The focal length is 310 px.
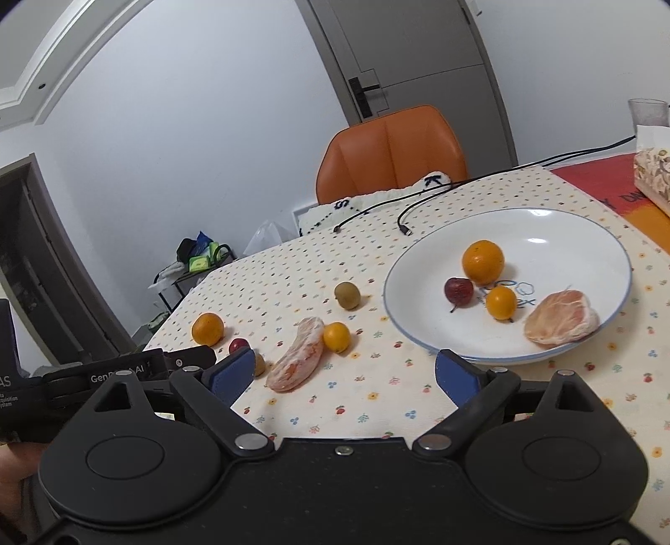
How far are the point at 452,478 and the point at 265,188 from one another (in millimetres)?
1898

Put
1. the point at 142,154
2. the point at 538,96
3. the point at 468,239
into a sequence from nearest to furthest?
the point at 468,239 < the point at 538,96 < the point at 142,154

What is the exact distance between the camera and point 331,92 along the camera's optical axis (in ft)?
4.895

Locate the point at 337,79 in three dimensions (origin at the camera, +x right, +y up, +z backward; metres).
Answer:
(-0.041, 1.060, -1.439)

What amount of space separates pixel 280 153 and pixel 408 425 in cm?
174.8

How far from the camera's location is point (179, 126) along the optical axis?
160.0cm

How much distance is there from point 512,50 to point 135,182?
2.424 m

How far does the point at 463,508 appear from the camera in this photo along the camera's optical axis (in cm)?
3.8

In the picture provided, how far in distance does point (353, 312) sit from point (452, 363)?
0.210 metres

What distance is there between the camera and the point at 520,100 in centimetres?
118.8

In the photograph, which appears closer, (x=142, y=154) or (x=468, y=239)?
(x=468, y=239)

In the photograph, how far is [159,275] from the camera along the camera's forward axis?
1882 millimetres

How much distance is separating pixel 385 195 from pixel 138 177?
1.873 m

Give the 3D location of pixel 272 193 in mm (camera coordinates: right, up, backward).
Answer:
(-434, 498, -1799)

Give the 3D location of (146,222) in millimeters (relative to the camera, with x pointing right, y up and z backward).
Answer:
(-1449, 396, -1936)

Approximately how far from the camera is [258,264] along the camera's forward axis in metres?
0.564

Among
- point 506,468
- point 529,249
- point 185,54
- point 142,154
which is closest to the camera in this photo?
point 506,468

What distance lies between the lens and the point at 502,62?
3.810ft

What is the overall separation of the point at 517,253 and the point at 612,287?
116 millimetres

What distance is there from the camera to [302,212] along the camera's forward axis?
1.808 m

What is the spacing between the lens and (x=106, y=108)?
4.923ft

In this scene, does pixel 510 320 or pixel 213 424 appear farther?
pixel 510 320
